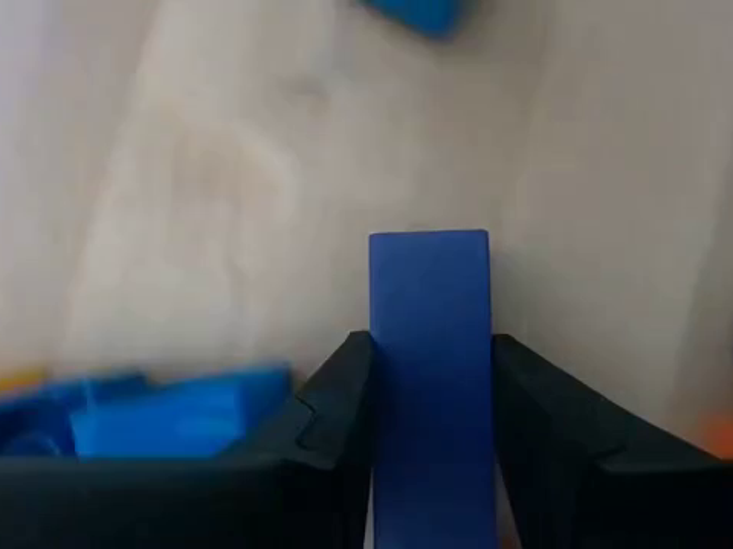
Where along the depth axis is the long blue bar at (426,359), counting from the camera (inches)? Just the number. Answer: 3.7
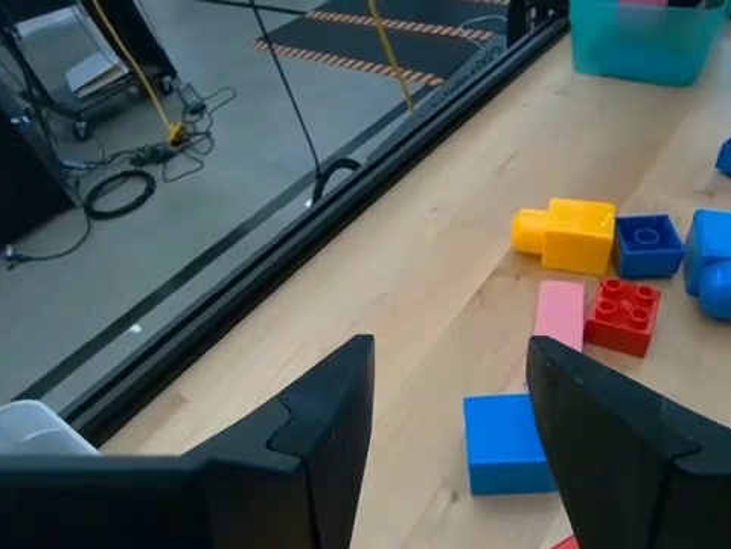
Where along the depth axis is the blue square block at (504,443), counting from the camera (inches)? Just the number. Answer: 7.6
